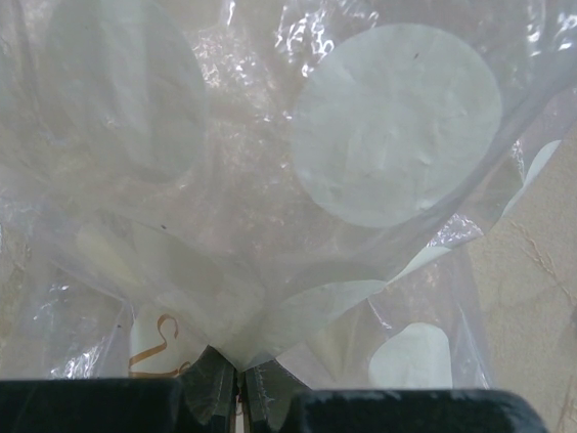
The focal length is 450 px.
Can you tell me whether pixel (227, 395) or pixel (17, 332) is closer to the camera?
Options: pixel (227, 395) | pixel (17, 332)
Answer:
pixel (227, 395)
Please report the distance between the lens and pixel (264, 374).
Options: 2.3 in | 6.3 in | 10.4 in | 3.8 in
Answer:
3.8 in
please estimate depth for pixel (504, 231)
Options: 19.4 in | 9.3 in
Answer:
9.3 in
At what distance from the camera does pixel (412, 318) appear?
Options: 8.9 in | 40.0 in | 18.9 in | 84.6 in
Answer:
8.9 in
